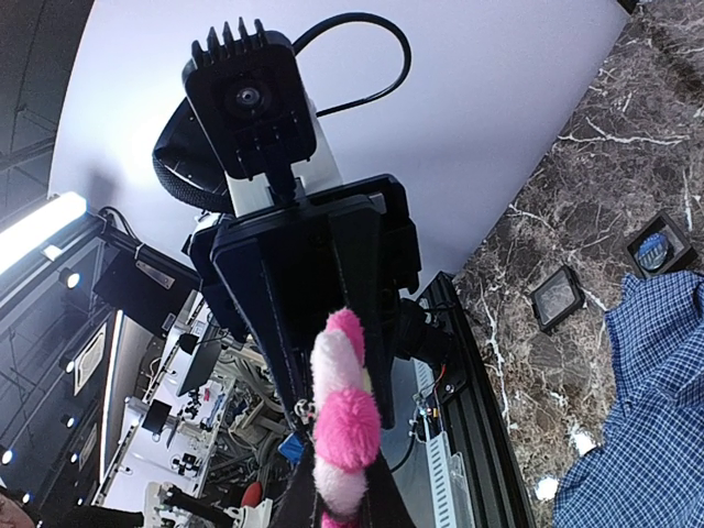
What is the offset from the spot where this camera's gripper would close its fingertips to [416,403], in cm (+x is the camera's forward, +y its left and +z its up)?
(54.2, -13.2, -19.5)

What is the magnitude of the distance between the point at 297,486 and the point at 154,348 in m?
5.931

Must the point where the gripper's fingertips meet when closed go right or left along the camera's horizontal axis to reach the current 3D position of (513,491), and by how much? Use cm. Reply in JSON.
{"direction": "right", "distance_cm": 19.7}

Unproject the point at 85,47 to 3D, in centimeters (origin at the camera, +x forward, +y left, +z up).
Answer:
(56.9, 53.7, 45.2)

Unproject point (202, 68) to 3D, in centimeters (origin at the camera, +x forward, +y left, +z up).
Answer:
(9.9, 4.2, 6.0)

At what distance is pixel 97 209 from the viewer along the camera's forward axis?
2.486ft

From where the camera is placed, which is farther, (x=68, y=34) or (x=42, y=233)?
(x=68, y=34)

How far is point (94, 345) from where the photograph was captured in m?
4.362

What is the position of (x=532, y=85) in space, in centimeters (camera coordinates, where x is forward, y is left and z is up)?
(57.2, -34.6, 32.6)

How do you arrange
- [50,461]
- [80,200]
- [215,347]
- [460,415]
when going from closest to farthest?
1. [460,415]
2. [80,200]
3. [215,347]
4. [50,461]

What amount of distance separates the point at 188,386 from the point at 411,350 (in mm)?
790

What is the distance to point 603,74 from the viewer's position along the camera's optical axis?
50.5 cm

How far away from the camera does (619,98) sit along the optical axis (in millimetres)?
448

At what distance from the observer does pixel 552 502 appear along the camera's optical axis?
0.294 m

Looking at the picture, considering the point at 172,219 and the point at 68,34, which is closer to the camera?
the point at 172,219

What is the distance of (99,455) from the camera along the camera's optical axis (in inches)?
172.80

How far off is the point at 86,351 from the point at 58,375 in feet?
1.760

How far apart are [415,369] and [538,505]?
0.398m

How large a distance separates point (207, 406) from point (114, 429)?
2.276m

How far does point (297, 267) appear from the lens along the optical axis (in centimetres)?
15.8

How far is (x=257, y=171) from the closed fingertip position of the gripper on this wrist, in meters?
0.100

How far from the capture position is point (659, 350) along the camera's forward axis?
25.5 cm

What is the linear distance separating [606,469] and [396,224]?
0.262 m

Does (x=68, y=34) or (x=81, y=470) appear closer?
(x=68, y=34)

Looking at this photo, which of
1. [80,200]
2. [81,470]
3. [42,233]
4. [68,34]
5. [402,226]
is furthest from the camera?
[81,470]

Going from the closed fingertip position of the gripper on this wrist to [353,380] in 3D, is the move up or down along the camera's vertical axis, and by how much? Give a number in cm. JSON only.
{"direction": "up", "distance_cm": 2.8}

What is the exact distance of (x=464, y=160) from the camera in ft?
2.156
